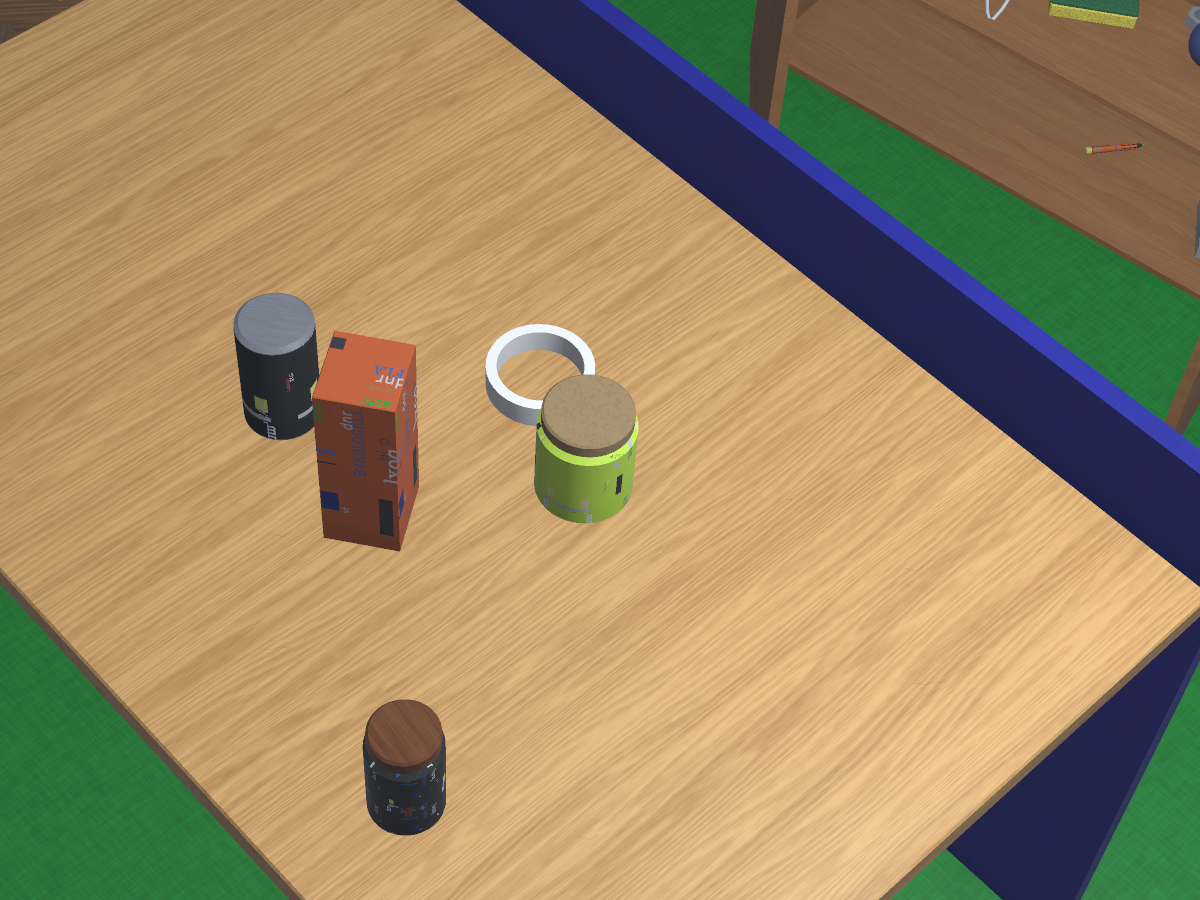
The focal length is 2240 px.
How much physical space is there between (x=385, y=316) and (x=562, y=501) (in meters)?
0.27

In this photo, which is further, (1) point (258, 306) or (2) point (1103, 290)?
(2) point (1103, 290)

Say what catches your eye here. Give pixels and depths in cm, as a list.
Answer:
- can [277,364]: 181.3 cm
- jar [585,449]: 178.0 cm

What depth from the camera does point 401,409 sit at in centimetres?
171.5

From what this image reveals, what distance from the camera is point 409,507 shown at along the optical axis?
1.84 metres

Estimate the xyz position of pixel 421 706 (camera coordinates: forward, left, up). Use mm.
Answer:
(1623, 129, -186)

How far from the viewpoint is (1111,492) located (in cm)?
187.5

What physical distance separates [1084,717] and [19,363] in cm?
94.6

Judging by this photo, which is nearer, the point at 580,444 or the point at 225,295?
the point at 580,444

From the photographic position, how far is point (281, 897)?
2.36 meters

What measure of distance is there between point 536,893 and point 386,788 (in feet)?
0.46

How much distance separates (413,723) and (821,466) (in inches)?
18.71

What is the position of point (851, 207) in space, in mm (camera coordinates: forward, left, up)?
(1933, -217, 209)

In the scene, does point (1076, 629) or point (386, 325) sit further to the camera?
point (386, 325)

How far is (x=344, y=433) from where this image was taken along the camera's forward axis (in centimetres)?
172.0

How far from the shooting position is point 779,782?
172.4 cm

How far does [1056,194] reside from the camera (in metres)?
3.02

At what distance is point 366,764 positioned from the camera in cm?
162.1
